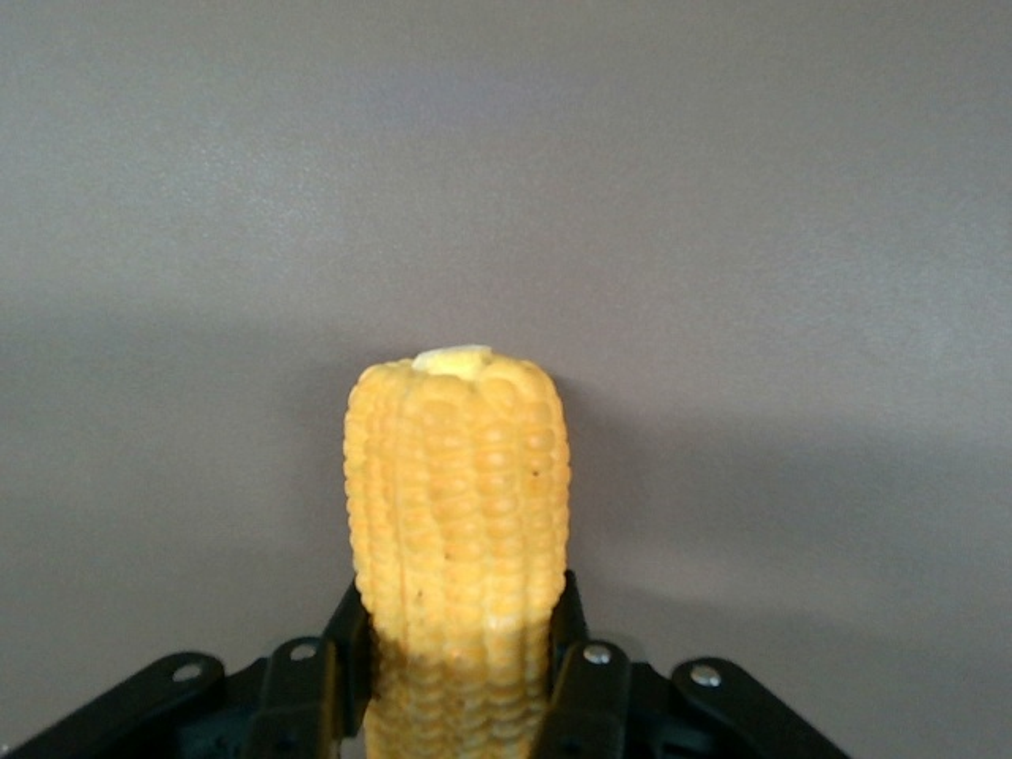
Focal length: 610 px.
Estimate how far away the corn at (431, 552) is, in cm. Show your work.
Real size: about 4.7 cm
Edge pixels: (353, 552), (565, 552)
Apparent size = 565 - 353 = 212 px
Depth = focal length * real size / apparent size = 610 * 4.7 / 212 = 13.5 cm
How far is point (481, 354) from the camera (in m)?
0.135
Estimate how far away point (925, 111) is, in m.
0.149
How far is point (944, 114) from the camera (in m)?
0.149
